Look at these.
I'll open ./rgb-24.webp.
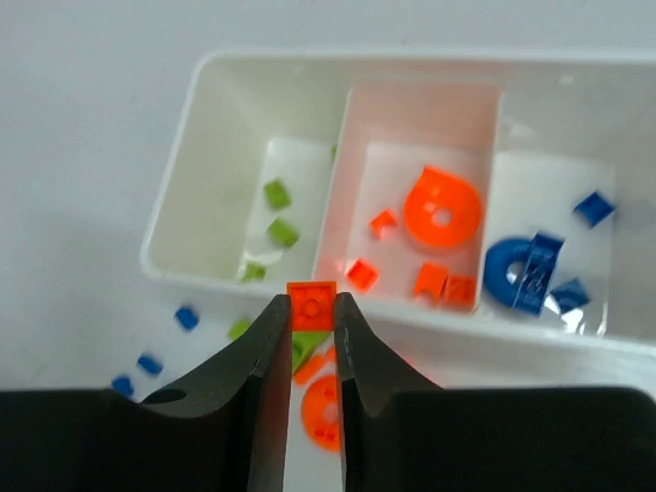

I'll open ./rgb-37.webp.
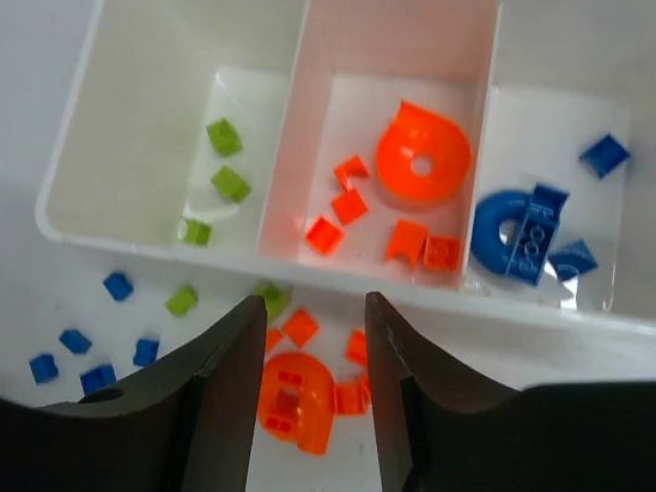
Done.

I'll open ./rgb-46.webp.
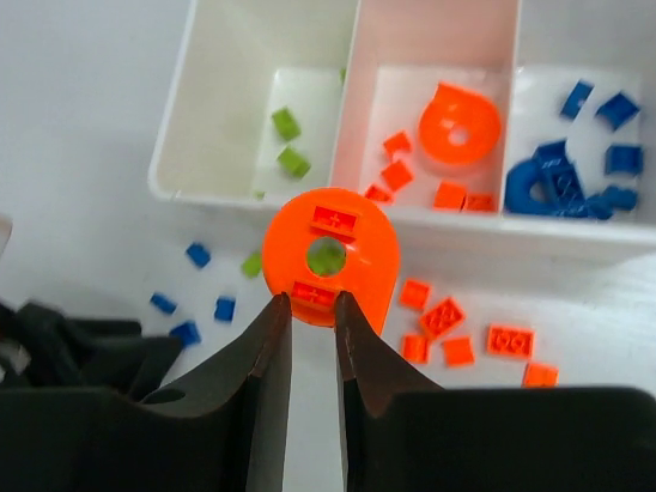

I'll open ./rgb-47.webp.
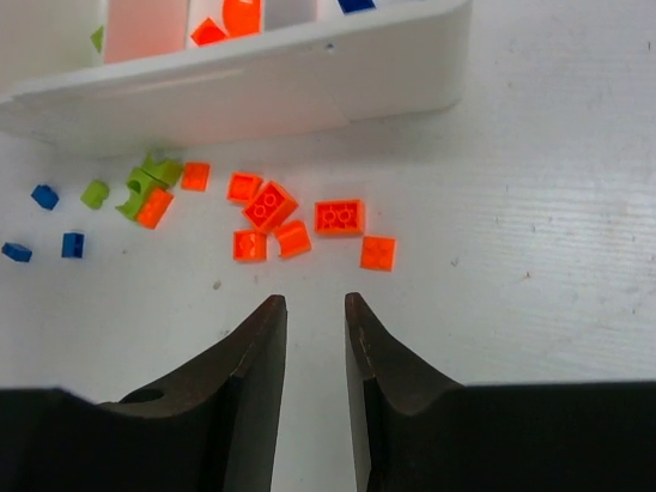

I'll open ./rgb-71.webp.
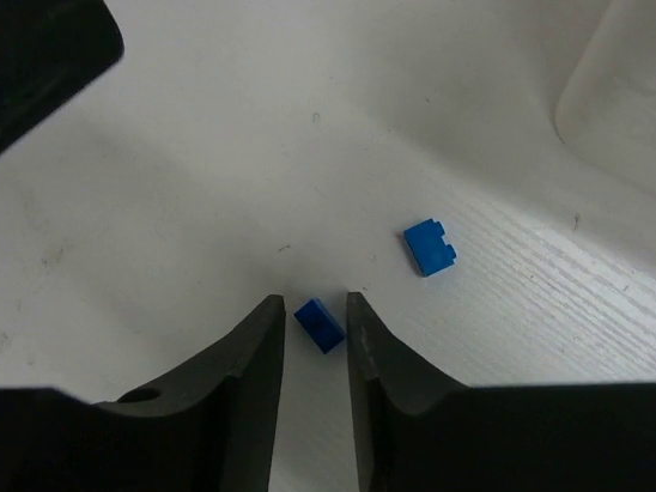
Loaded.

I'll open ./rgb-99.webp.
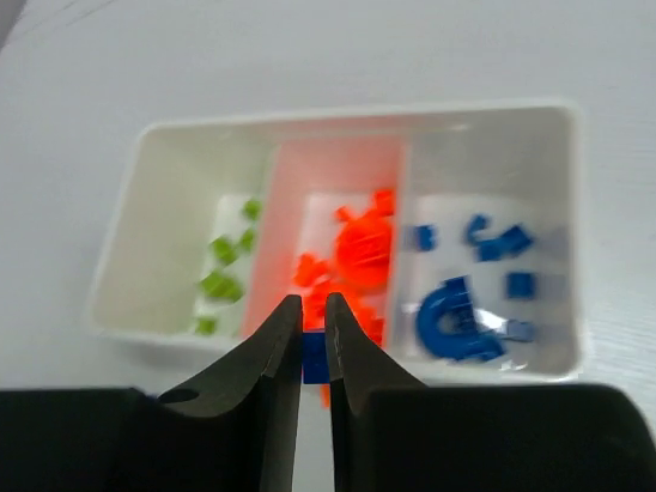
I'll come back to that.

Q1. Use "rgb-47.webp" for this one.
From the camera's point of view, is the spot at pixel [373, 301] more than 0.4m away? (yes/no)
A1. no

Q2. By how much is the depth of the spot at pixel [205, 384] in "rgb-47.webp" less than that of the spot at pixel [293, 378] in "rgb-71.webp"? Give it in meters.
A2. 0.075m

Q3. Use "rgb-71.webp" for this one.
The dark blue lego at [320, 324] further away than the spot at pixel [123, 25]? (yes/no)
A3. no

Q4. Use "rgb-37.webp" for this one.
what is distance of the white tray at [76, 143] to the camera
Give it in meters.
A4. 0.209m

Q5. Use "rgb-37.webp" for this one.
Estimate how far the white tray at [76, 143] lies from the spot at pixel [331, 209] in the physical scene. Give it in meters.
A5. 0.129m

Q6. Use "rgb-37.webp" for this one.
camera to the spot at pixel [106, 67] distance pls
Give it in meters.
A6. 0.219m

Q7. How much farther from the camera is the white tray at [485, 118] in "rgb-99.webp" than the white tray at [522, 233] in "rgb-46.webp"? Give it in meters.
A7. 0.052m

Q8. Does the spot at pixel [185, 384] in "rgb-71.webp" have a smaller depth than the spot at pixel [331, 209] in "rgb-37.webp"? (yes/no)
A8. yes

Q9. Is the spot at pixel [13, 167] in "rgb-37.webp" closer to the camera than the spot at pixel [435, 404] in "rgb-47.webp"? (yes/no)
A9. no

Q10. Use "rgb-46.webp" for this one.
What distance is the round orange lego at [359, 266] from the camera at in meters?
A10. 0.149m

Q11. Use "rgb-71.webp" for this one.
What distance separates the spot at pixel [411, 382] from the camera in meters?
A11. 0.078m

